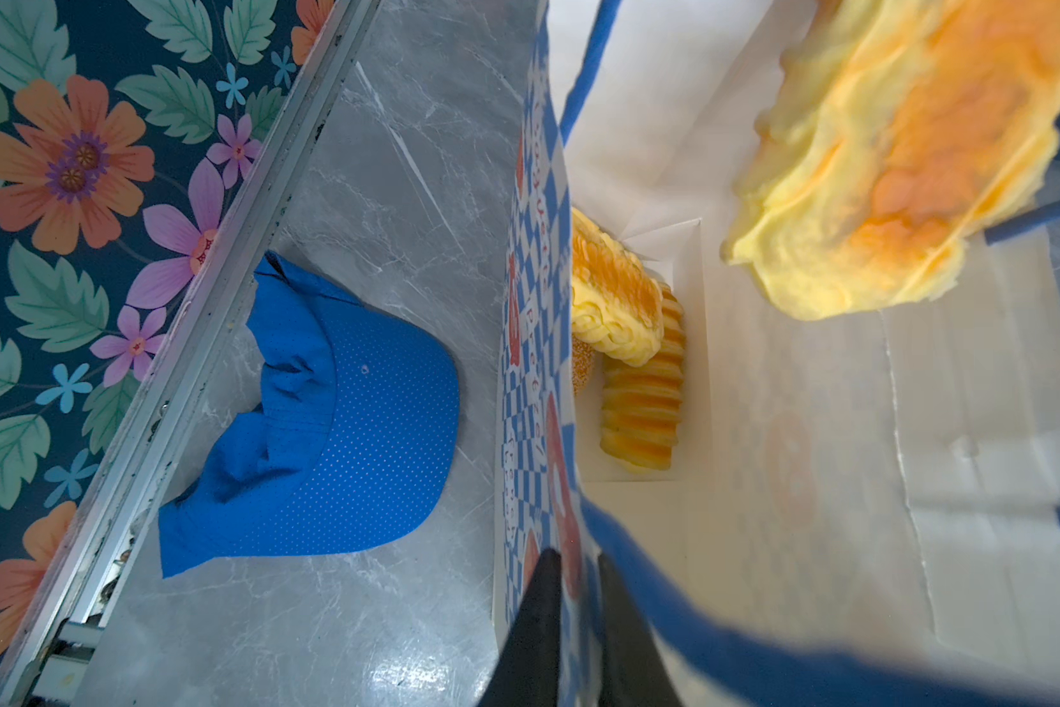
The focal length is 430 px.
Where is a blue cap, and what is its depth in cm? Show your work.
Position in the image: (323, 476)
Edges: (234, 421), (436, 501)
Size in pixels = √((436 - 234)² + (501 - 421)²) = 217 px
Actual size ≈ 14.5 cm
Depth = focal length · actual size / size in pixels = 430 · 14.5 / 217 = 28.7 cm
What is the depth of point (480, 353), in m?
0.360
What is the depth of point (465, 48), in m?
0.441
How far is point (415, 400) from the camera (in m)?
0.320
